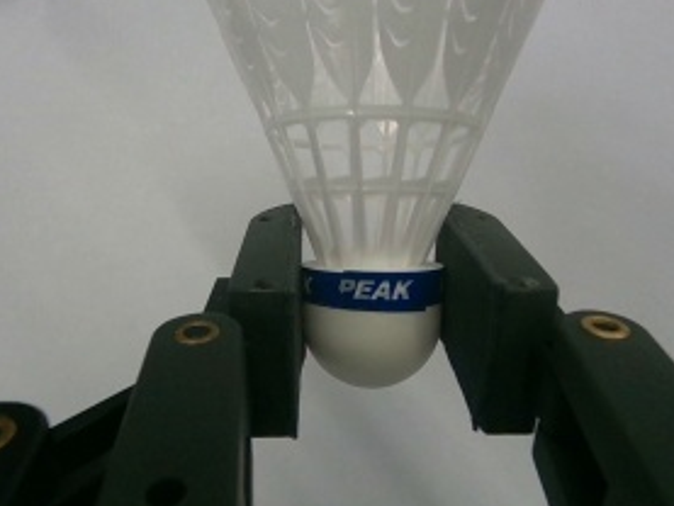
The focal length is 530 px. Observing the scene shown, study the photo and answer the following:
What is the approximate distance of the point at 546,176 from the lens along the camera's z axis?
0.638 feet

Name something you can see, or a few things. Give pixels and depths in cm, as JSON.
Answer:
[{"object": "shuttlecock", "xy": [373, 152], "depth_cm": 8.3}]

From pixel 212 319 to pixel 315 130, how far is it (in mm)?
33

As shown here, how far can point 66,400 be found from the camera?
0.629 ft

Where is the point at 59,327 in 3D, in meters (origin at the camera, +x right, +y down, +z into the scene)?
(-0.107, 0.029, 0.202)

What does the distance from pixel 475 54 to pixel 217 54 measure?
18.5cm

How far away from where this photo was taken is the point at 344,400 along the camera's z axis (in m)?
0.178

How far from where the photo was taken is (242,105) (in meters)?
0.225

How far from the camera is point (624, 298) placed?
17.5 centimetres

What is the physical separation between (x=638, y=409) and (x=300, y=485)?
0.133 m

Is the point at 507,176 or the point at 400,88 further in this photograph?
the point at 507,176

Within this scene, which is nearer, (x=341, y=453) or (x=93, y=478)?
(x=93, y=478)

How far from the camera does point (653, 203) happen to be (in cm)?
18.5

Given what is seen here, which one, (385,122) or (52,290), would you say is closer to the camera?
(385,122)

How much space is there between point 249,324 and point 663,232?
0.162 metres

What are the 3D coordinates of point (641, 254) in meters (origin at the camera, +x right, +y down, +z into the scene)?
(0.103, 0.000, 0.180)

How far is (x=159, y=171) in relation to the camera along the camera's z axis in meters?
0.219

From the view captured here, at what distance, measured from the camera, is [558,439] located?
74 millimetres
